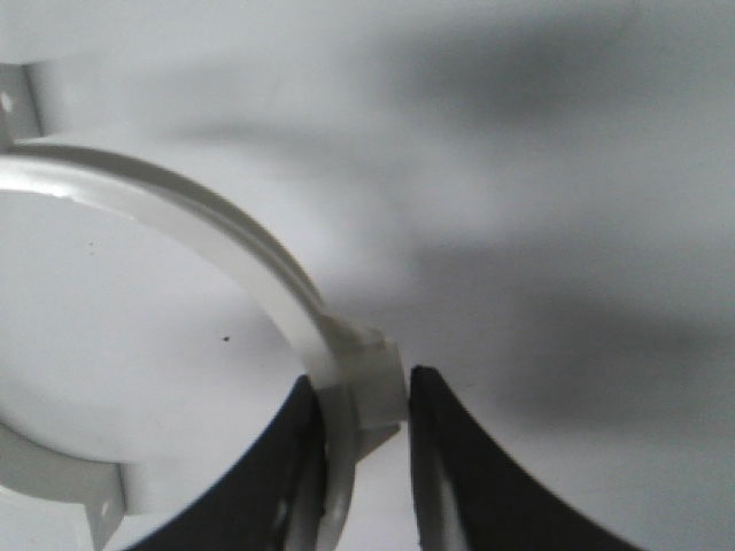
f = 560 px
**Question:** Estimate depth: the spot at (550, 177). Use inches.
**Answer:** 6.3

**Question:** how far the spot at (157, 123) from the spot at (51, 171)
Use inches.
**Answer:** 2.9

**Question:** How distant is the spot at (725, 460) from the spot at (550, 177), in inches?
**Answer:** 4.1

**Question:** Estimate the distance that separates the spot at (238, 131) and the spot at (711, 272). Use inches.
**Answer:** 5.6

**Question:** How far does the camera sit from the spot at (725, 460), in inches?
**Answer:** 6.9

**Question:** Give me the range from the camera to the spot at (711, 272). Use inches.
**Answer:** 6.4

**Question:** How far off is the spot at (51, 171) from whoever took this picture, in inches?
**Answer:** 3.7

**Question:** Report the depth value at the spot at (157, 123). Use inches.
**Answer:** 6.4

